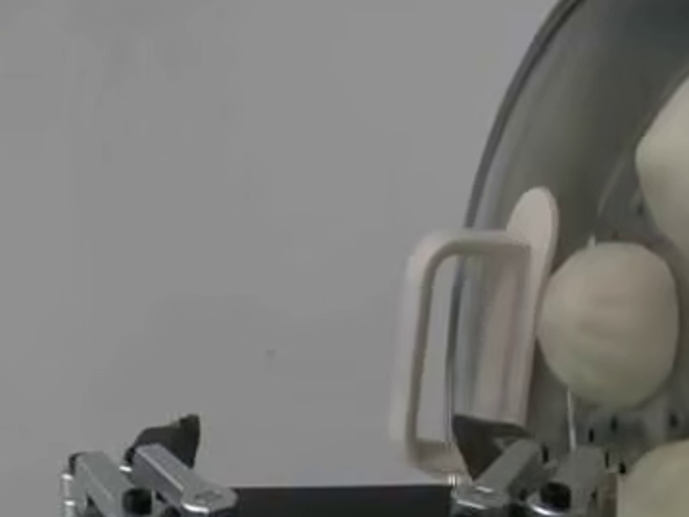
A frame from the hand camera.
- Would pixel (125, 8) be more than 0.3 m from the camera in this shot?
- yes
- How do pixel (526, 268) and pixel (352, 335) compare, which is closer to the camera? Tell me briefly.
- Pixel (526, 268) is nearer.
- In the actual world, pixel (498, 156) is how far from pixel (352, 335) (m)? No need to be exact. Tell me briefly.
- I'd say 0.23 m.
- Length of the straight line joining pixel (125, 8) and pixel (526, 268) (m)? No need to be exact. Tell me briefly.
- 0.36 m or so.
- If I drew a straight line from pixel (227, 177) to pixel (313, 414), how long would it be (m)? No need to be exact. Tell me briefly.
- My estimate is 0.21 m.
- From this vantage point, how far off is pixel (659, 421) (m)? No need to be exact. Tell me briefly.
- Maybe 0.30 m.
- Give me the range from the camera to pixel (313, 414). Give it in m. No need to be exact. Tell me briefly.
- Depth: 0.52 m.
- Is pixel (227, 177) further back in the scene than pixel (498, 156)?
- yes
